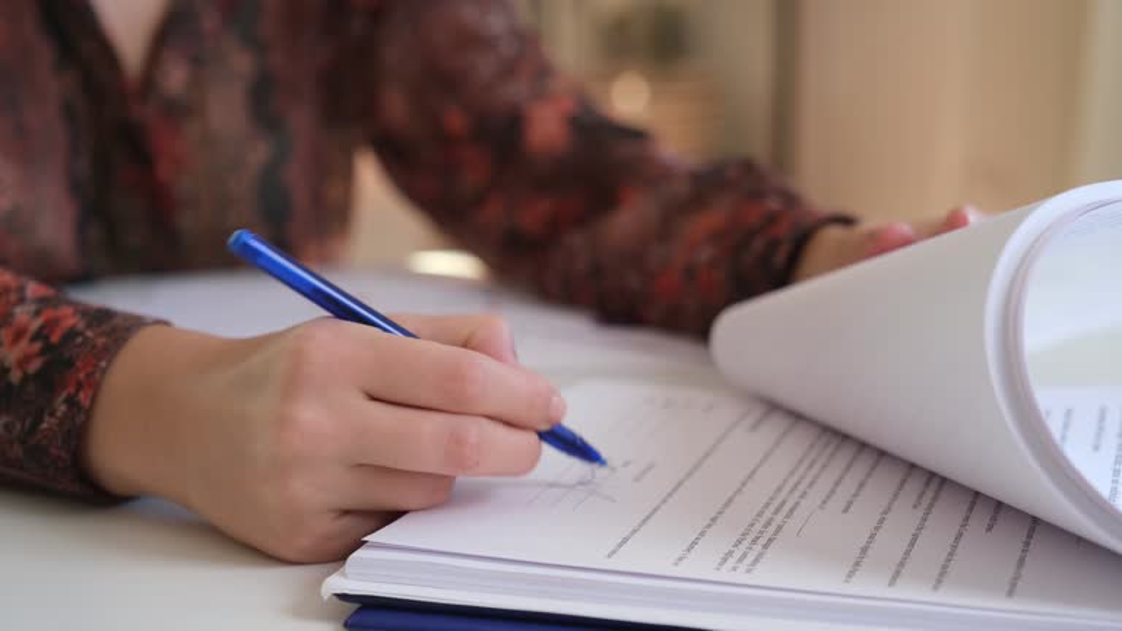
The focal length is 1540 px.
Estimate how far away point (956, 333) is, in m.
0.434
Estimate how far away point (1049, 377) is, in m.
0.524
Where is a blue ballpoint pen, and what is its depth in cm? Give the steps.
Position in the image: (364, 314)
Edges: (230, 235), (607, 463)
Apparent span = √((607 - 230)² + (463 - 235)²) = 441 px
True span ≈ 13.3 cm
Distance from the camera = focal length · true span / apparent span = 1540 · 13.3 / 441 = 46.4 cm
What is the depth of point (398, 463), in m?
0.448
